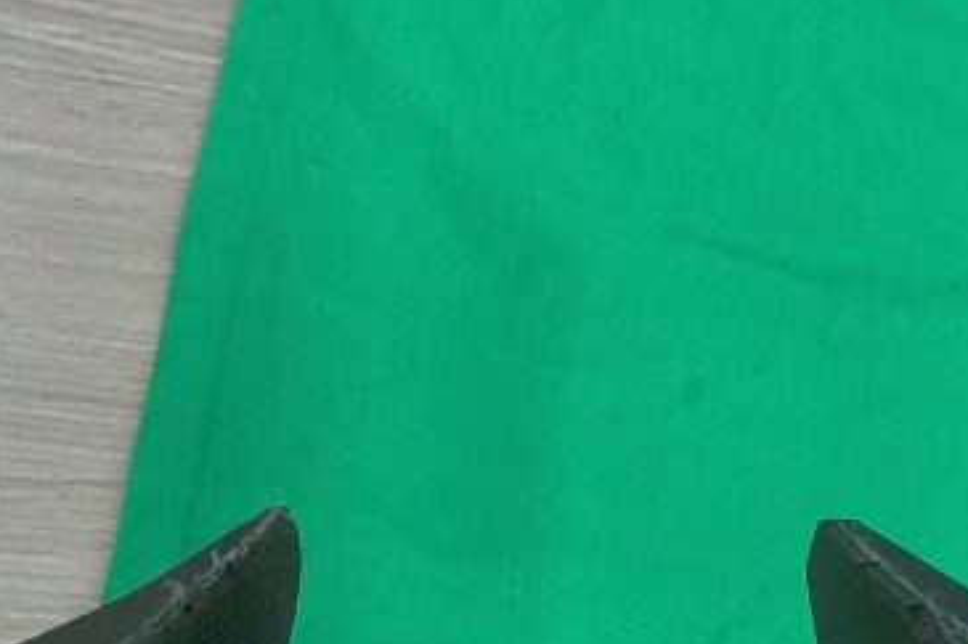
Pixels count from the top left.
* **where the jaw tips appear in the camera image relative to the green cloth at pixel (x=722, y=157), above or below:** below
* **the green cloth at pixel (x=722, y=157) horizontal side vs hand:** right
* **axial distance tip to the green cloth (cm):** 20.5
